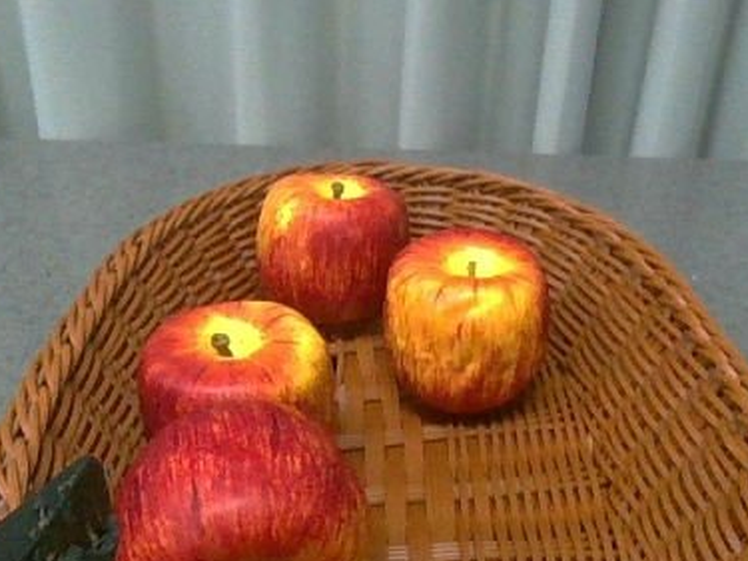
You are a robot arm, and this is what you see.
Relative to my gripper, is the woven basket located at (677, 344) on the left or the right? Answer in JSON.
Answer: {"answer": "right"}
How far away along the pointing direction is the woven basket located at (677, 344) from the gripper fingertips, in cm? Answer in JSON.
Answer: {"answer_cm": 16.9}
